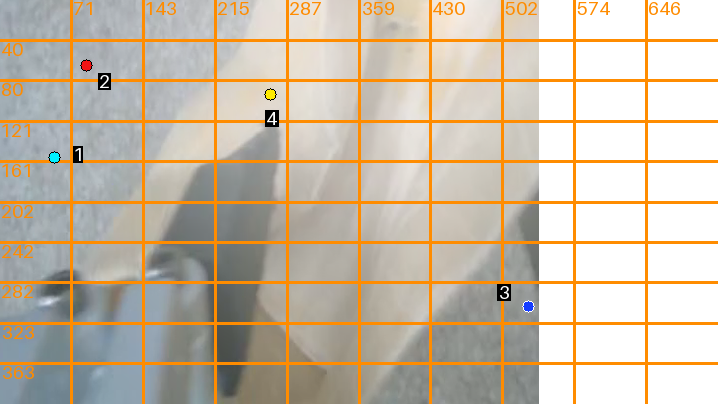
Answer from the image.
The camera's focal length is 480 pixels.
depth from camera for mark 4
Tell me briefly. 0.15 m or so.
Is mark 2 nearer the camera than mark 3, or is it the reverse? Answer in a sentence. It looks like mark 3 is nearer.
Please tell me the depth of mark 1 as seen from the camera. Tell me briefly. Roughly 0.24 m.
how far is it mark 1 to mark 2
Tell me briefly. Around 0.04 m.
